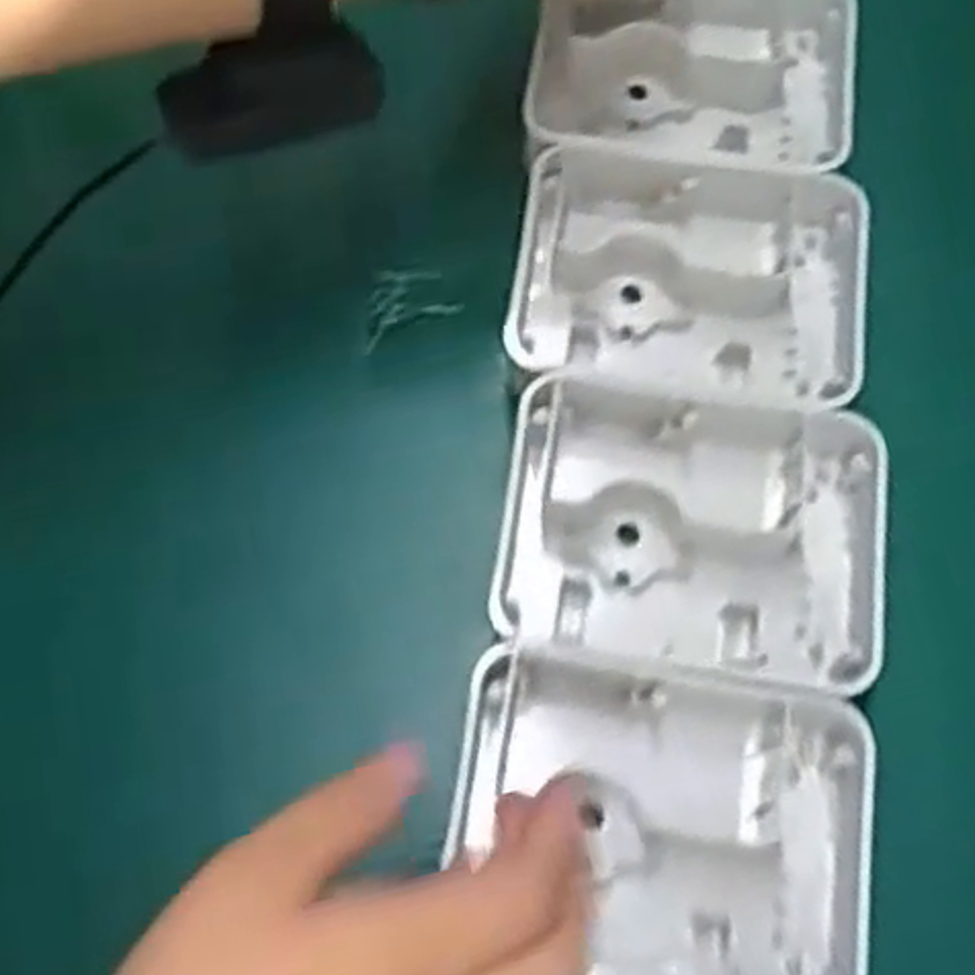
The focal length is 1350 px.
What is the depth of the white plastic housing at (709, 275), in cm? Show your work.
Edges: (519, 257), (866, 299)
Physical size ≈ 13.5 cm
Size in the image = sqrt((866 - 519)^2 + (299 - 257)^2) = 350 px
Depth = focal length * physical size / size in the image = 1350 * 13.5 / 350 = 52.1 cm
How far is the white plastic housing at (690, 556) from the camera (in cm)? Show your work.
Edges: (505, 504), (886, 561)
Physical size ≈ 13.7 cm
Size in the image = sqrt((886 - 505)^2 + (561 - 504)^2) = 385 px
Depth = focal length * physical size / size in the image = 1350 * 13.7 / 385 = 48.0 cm
